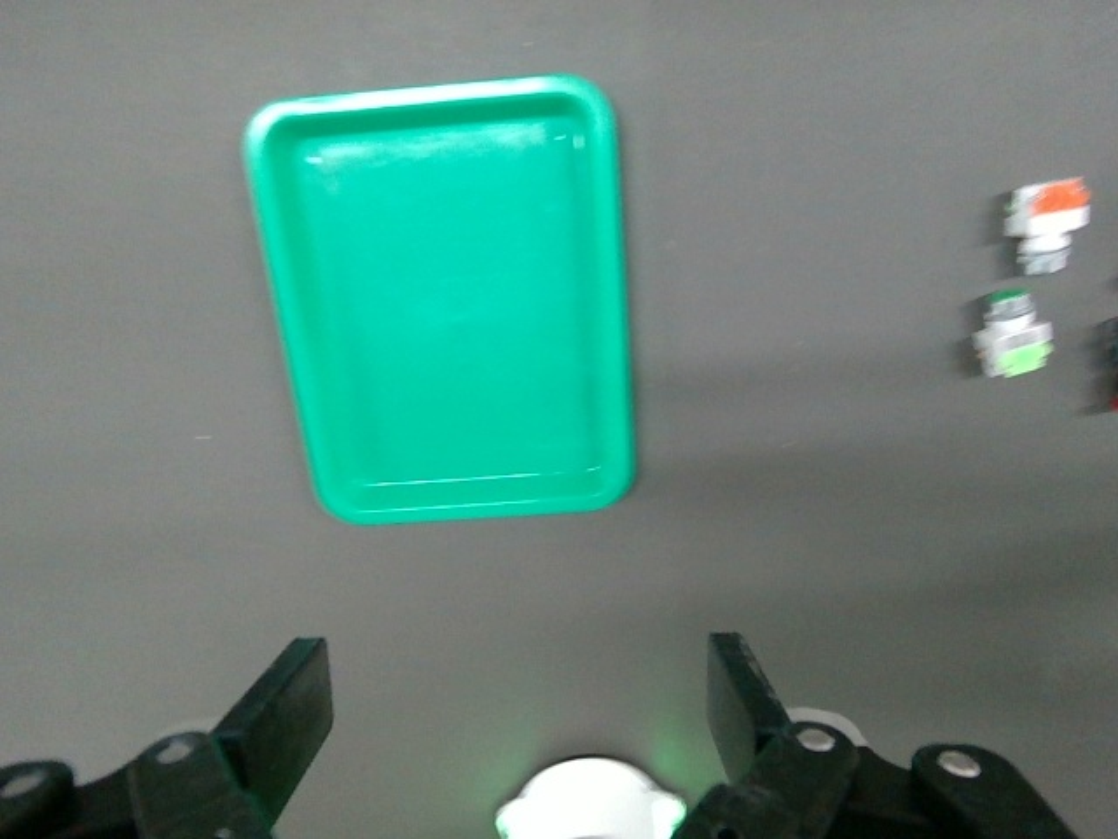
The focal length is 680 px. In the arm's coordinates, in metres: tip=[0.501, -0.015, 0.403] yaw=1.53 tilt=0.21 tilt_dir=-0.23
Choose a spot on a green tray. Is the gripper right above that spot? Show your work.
Green tray: at (441, 222)
Going straight down, the gripper lands at: (570, 358)
Gap right in the image: about -0.098 m
Gap up in the image: about 0.109 m
Image right, in the arm's axes = (cos(yaw), sin(yaw)) = (cos(1.53), sin(1.53)) = (0.041, 0.999)
Image up, in the arm's axes = (-sin(yaw), cos(yaw)) = (-0.999, 0.041)
Move = gap right * image right + gap up * image up = -0.098 * (0.041, 0.999) + 0.109 * (-0.999, 0.041) = (-0.113, -0.093) m
Goal = tip + move = (0.501, -0.015) + (-0.113, -0.093) = (0.388, -0.108) m
Length of the move = sqrt((-0.113)^2 + (-0.093)^2) = 0.146 m
Lined up (within 0.02 m)? 0.146 >= 0.02, so no
